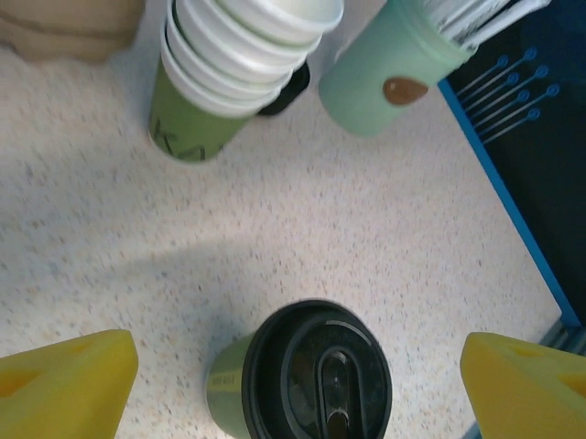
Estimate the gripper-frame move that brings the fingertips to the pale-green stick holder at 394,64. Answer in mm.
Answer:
right: 100 mm / up: 48 mm / forward: 345 mm
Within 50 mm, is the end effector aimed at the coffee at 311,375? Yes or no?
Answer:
no
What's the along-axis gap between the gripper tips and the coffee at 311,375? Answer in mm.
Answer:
51 mm
